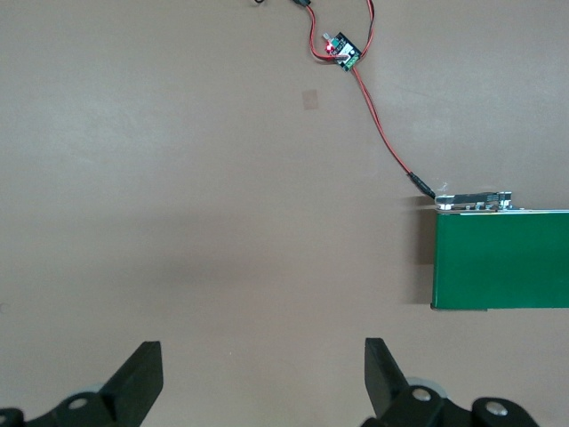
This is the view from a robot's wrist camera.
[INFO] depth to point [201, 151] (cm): 57
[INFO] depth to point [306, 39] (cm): 53
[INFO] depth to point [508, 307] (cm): 51
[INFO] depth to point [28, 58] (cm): 56
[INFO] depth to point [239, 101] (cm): 56
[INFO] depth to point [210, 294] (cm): 62
